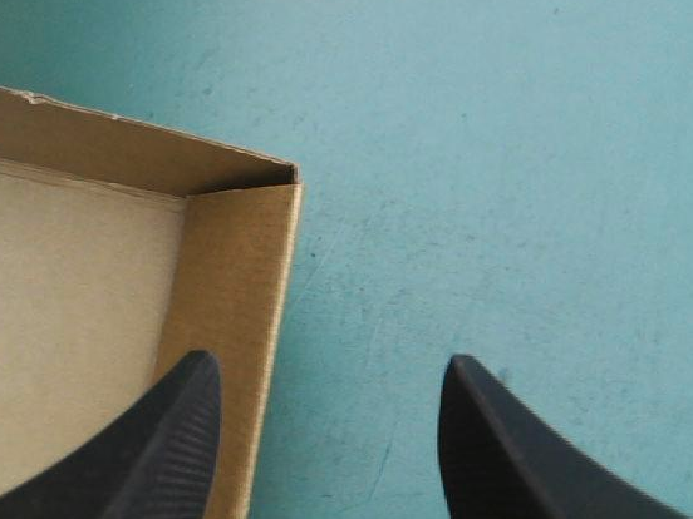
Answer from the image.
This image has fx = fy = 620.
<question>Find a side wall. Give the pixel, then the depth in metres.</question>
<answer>244,326, 0.230 m</answer>
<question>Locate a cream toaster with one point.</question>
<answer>I'd need a view that shows the cream toaster, and this one doesn't.</answer>
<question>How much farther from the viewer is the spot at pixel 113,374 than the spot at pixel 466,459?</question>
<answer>That's about 0.202 m.</answer>
